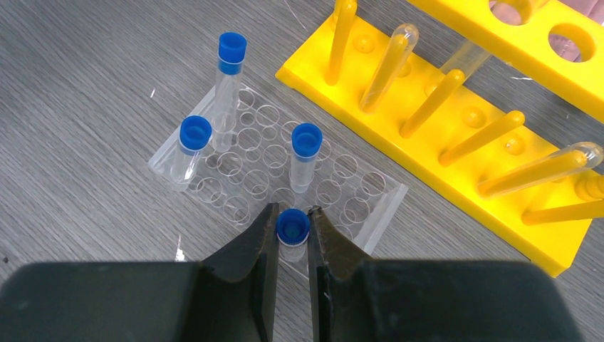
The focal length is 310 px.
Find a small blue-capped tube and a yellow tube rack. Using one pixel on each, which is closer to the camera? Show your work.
Small blue-capped tube: pixel (292, 220), depth ~ 11.8 cm
Yellow tube rack: pixel (548, 241), depth ~ 19.4 cm
Comparison: 11.8 < 19.4
Answer: small blue-capped tube
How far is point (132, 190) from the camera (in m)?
0.205
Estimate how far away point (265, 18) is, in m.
0.248
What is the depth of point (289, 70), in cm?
21.9
